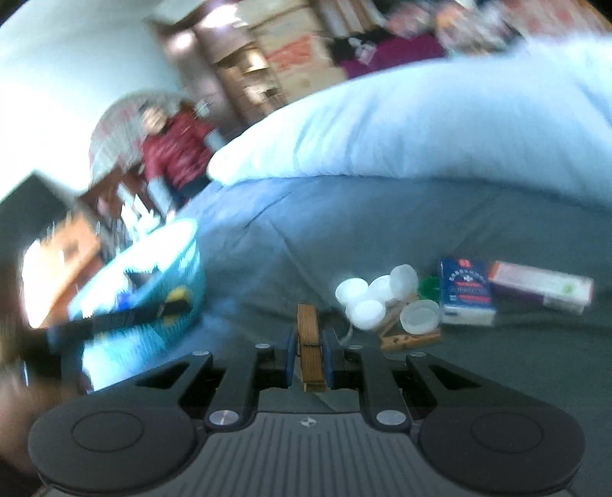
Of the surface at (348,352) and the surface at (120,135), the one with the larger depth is the surface at (120,135).
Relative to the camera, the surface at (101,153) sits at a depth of 159.6cm.
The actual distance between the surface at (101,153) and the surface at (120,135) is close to 24.6cm.
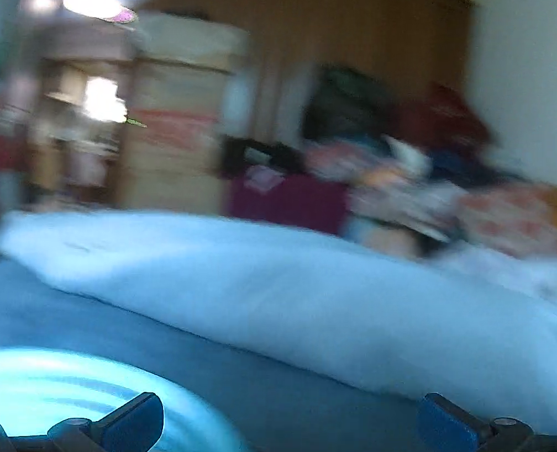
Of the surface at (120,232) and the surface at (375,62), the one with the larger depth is the surface at (375,62).
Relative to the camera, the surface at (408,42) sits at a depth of 223.1cm.
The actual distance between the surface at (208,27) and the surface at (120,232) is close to 120.3cm.
